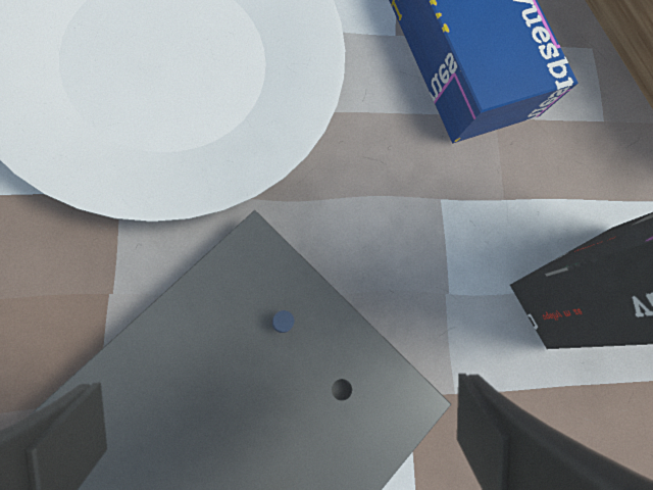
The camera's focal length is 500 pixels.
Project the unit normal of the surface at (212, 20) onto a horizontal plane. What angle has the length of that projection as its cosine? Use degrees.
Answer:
90
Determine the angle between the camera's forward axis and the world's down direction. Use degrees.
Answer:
16
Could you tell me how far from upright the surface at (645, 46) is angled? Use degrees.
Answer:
0
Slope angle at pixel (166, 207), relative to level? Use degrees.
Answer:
23
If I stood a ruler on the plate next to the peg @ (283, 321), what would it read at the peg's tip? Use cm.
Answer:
1
